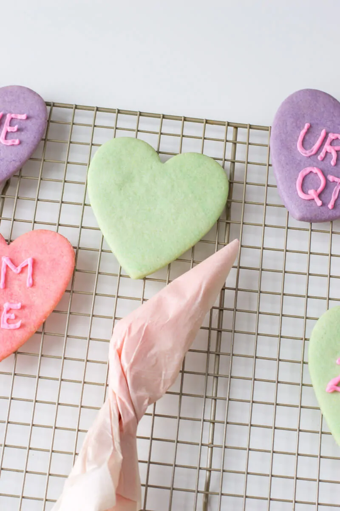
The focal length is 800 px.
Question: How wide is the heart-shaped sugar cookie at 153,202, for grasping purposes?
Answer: Roughly 78 mm.

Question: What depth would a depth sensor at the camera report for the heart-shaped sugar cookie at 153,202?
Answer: Roughly 465 mm.

